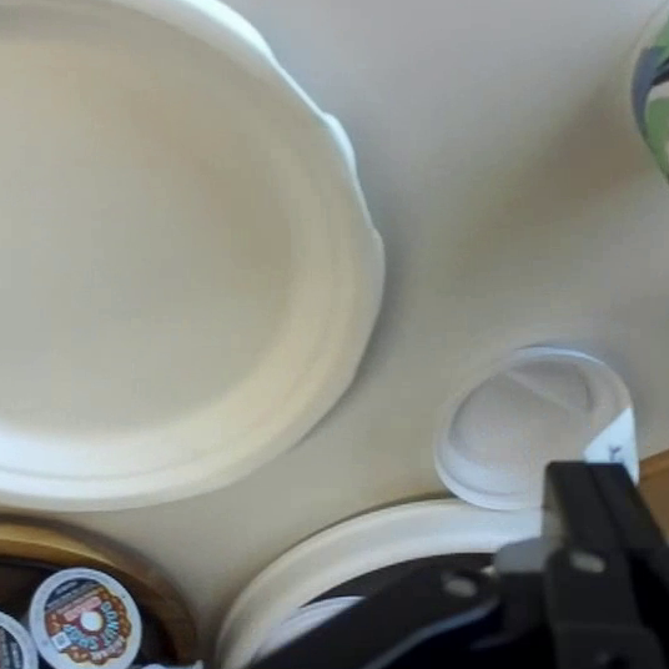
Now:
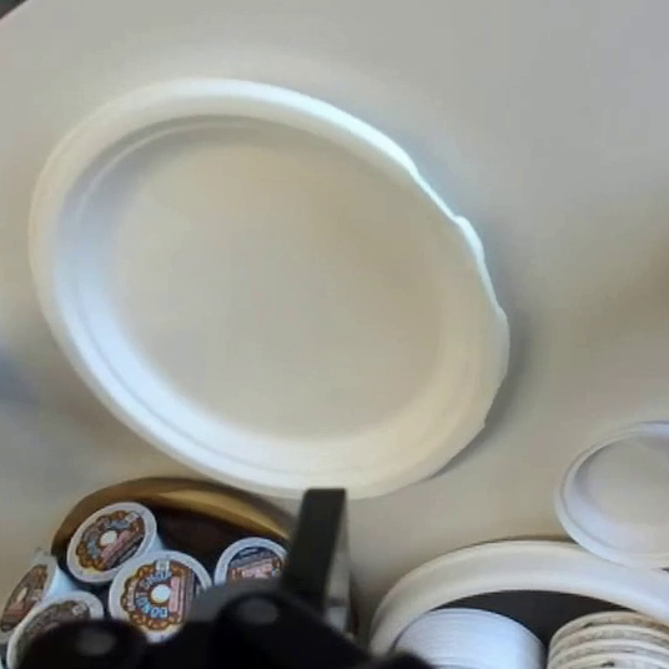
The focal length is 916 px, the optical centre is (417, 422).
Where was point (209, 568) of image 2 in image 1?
[21, 619]
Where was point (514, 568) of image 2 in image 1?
[395, 538]
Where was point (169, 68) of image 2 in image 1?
out of view
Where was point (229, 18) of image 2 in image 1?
out of view
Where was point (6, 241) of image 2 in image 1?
out of view
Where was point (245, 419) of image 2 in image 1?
[38, 419]
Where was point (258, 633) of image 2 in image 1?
on the gripper
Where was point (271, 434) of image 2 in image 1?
[77, 433]
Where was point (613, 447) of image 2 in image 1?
[489, 381]
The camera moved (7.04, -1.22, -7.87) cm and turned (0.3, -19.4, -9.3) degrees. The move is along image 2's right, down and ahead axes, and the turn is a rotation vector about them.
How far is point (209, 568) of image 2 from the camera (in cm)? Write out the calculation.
Match in image 1: (21, 619)
Lens distortion: small
With the camera's turn undone = (21, 619) rotated by (-0.3, 19.4, 9.3) degrees = (328, 570)
Shift in x = 328 − 209 = 119 px
Pixels from centre = 328 − 417 = -89 px
Depth = (focal length × move right − pixels from centre × move ahead) / shift = (916 × 7.04 − (-89) × (-7.87)) / 119 = (6448.64 − 700.43) / 119 = 5748.21 / 119 = 48.3 cm
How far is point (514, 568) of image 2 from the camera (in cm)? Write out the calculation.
Match in image 1: (395, 538)
Lens distortion: small
With the camera's turn undone = (395, 538) rotated by (-0.3, 19.4, 9.3) degrees = (693, 569)
Shift in x = 693 − 514 = 179 px
Pixels from centre = 693 − 417 = 276 px
Depth = (focal length × move right − pixels from centre × move ahead) / shift = (916 × 7.04 − 276 × (-7.87)) / 179 = (6448.64 − (-2172.12)) / 179 = 8620.76 / 179 = 48.2 cm
